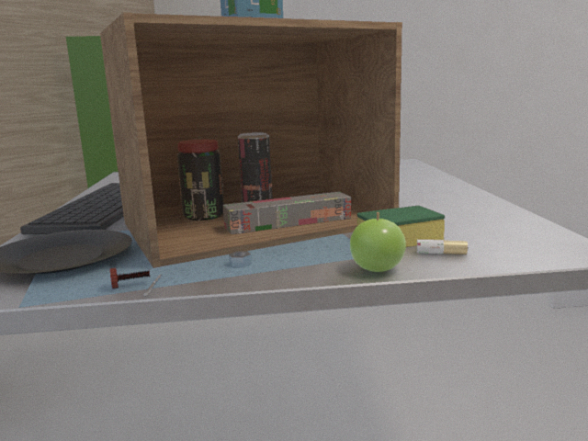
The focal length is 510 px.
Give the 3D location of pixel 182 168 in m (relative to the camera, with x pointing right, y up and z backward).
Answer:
(-0.179, 0.084, -0.833)

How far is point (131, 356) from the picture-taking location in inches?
90.31

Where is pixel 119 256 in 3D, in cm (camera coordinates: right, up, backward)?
(-24.1, -5.0, -72.0)

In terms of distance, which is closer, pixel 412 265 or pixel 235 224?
pixel 412 265

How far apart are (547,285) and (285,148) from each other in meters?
0.545

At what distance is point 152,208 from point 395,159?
375 millimetres

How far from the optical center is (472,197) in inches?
39.01

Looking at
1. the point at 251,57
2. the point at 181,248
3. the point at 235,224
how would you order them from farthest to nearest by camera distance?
the point at 251,57 > the point at 235,224 > the point at 181,248

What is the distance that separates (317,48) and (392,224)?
19.34 inches

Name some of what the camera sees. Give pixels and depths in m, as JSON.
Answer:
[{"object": "nut", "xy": [240, 259], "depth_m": 0.655}, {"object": "keyboard", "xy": [82, 213], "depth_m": 0.903}, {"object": "bolt", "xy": [125, 277], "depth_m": 0.607}, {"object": "can", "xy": [254, 166], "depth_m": 0.856}]

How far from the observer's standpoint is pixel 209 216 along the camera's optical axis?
848 millimetres

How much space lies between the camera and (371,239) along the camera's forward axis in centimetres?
59.4

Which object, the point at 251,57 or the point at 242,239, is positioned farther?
the point at 251,57

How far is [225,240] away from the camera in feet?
2.436

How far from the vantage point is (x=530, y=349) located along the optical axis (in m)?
2.186

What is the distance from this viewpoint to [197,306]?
0.579 meters

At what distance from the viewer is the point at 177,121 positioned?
0.892 m

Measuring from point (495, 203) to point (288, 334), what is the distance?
1644mm
